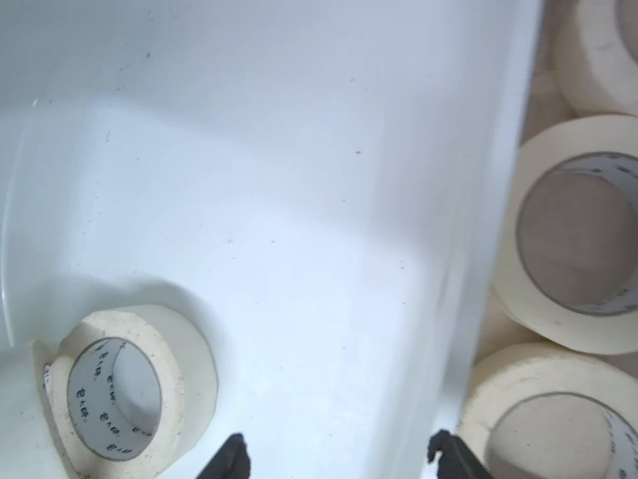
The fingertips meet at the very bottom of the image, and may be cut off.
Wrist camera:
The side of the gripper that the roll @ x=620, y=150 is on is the right.
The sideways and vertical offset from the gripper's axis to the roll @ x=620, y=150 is 14.6 centimeters right and 5.5 centimeters up.
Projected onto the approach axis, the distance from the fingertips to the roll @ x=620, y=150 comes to 12.7 centimeters.
